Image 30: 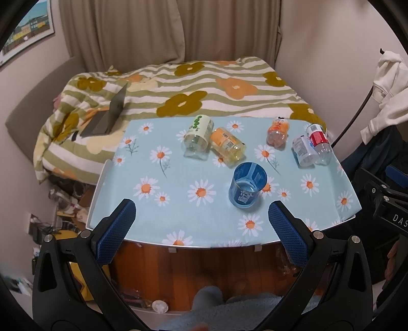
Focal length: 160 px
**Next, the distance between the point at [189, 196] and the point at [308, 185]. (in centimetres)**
31.2

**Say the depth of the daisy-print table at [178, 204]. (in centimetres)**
33.5

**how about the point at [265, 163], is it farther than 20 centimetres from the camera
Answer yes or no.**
Yes.

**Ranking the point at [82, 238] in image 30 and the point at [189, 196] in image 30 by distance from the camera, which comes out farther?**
point at [189, 196] in image 30

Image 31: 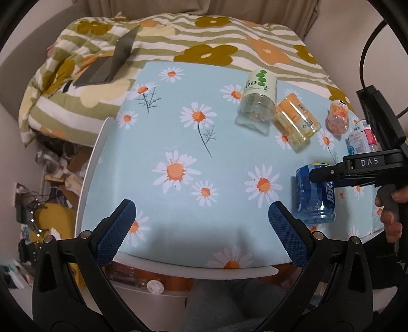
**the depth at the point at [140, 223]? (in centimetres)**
18.9

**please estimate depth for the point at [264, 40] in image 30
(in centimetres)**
122.0

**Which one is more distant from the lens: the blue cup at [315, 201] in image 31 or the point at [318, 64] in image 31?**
point at [318, 64] in image 31

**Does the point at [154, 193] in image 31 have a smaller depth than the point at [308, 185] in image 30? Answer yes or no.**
Yes.

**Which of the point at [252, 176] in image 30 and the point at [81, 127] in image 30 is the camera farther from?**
point at [81, 127] in image 30

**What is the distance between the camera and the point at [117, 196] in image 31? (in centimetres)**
19.6

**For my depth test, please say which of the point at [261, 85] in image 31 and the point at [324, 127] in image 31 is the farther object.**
point at [324, 127] in image 31

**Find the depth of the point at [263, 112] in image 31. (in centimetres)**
23.2

